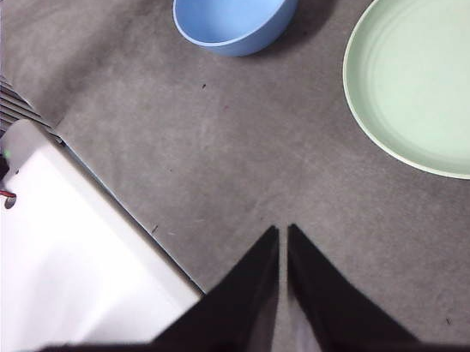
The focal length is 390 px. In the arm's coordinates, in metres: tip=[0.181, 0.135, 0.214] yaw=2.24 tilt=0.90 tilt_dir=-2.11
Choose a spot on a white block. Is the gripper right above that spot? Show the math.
White block: at (78, 259)
Spot straight below the gripper: (389, 293)
Gap right in the picture ~ -0.312 m
Gap up in the picture ~ 0.042 m
Picture right, in the arm's axes = (cos(yaw), sin(yaw)) = (cos(2.24), sin(2.24)) = (-0.620, 0.784)
Picture up, in the arm's axes = (-sin(yaw), cos(yaw)) = (-0.784, -0.620)
Move = gap right * picture right + gap up * picture up = -0.312 * (-0.620, 0.784) + 0.042 * (-0.784, -0.620) = (0.161, -0.271) m
Goal = tip + move = (0.181, 0.135) + (0.161, -0.271) = (0.342, -0.136) m
Length of the move = sqrt(0.161**2 + (-0.271)**2) = 0.315 m
Lined up (within 0.02 m)? 0.315 >= 0.02, so no
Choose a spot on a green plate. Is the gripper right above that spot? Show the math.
Green plate: at (454, 61)
Spot straight below the gripper: (389, 293)
Gap right in the picture ~ 0.076 m
Gap up in the picture ~ 0.182 m
Picture right, in the arm's axes = (cos(yaw), sin(yaw)) = (cos(2.24), sin(2.24)) = (-0.620, 0.784)
Picture up, in the arm's axes = (-sin(yaw), cos(yaw)) = (-0.784, -0.620)
Move = gap right * picture right + gap up * picture up = 0.076 * (-0.620, 0.784) + 0.182 * (-0.784, -0.620) = (-0.190, -0.053) m
Goal = tip + move = (0.181, 0.135) + (-0.190, -0.053) = (-0.009, 0.082) m
Length of the move = sqrt((-0.190)**2 + (-0.053)**2) = 0.197 m
Lined up (within 0.02 m)? 0.197 >= 0.02, so no
